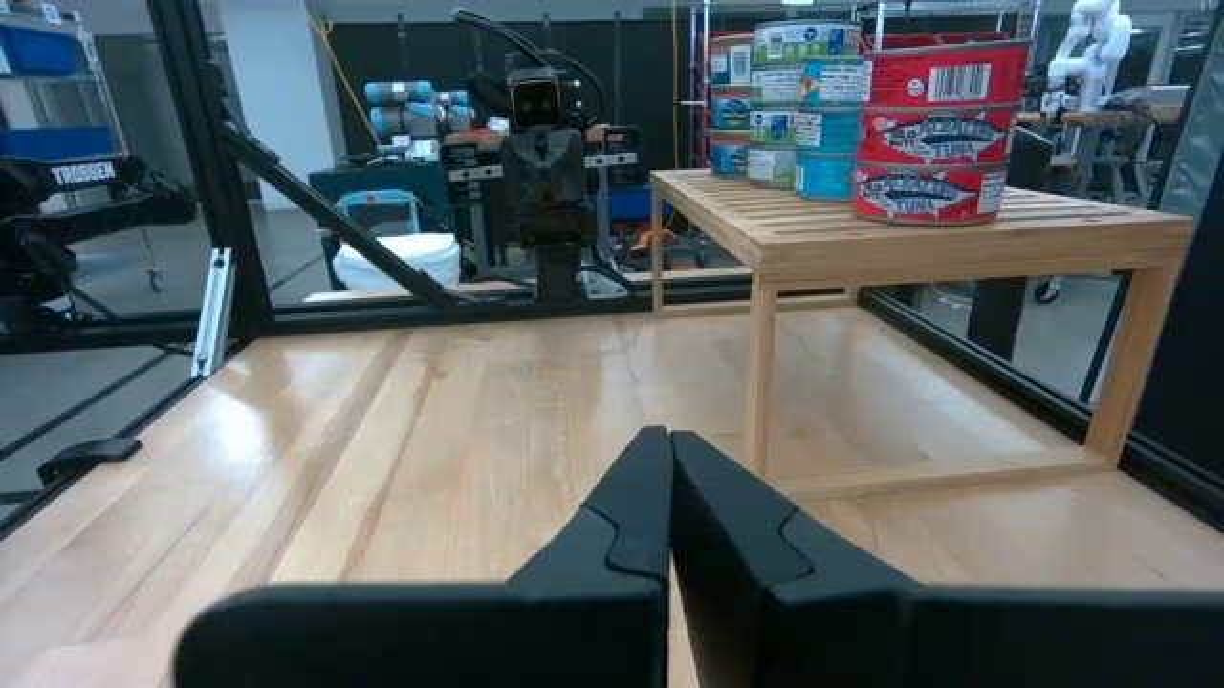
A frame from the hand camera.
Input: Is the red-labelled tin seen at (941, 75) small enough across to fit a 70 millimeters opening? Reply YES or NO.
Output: YES
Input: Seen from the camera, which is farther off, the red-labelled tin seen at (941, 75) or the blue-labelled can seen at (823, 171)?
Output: blue-labelled can
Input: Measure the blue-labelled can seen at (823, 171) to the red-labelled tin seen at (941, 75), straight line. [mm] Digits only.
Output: 123
